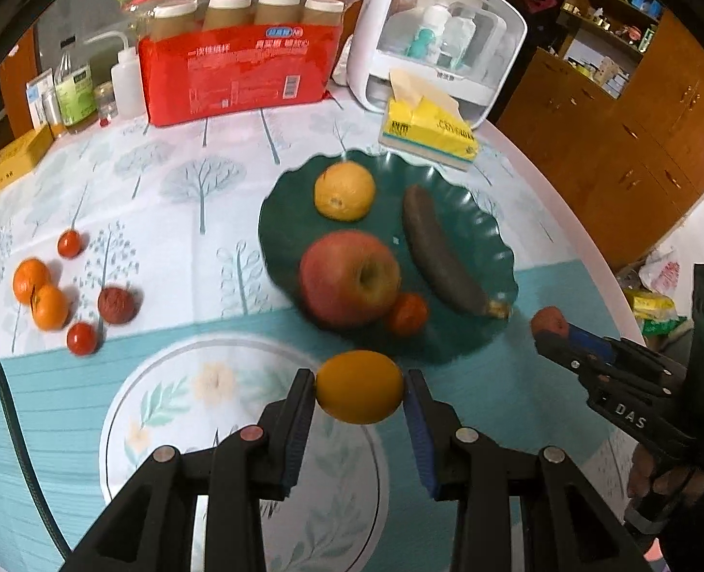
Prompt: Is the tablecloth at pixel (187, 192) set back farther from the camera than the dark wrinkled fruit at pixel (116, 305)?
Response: Yes

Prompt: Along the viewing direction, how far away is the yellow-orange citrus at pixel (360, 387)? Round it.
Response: 0.10m

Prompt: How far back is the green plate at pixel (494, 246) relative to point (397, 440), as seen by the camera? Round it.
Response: 0.10m

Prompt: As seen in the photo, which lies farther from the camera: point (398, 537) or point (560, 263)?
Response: Point (560, 263)

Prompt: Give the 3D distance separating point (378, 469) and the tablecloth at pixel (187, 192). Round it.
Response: 0.31m

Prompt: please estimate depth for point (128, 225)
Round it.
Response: 0.23m

